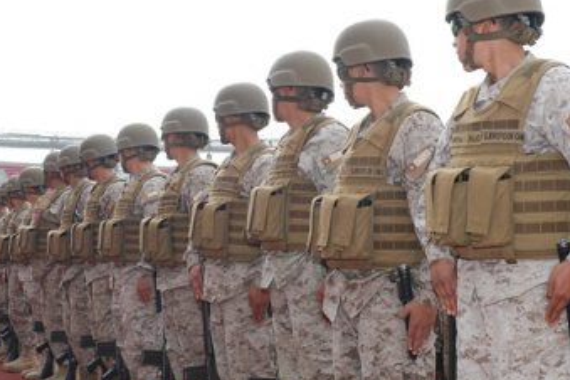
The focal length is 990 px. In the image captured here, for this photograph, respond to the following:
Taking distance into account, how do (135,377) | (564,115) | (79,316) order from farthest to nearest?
1. (79,316)
2. (135,377)
3. (564,115)

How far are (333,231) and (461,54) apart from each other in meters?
0.97

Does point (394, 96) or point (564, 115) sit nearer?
point (564, 115)

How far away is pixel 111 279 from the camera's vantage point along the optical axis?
27.9ft

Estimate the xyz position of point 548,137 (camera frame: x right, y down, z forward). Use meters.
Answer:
(0.97, -0.19, 3.66)

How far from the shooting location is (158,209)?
755cm

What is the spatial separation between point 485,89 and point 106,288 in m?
5.54

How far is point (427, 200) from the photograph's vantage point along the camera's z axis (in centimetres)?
389

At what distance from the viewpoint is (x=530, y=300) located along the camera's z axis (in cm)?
360

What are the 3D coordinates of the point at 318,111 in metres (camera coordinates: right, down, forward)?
(0.20, -0.46, 5.92)

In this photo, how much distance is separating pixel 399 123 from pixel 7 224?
9647 millimetres

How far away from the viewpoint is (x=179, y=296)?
23.9 feet

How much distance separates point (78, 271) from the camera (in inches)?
379

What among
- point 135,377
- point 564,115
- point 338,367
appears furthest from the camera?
point 135,377

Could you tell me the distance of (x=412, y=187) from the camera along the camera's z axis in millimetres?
4404

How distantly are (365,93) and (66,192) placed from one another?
248 inches

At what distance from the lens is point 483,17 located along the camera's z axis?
395 centimetres

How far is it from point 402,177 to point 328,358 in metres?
1.15

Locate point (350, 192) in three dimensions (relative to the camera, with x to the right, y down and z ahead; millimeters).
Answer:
(303, 13, 4590)

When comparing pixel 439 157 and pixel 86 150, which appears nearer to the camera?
pixel 439 157

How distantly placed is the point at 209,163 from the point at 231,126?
746 millimetres

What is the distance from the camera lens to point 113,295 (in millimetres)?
8446

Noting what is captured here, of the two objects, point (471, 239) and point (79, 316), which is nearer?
point (471, 239)
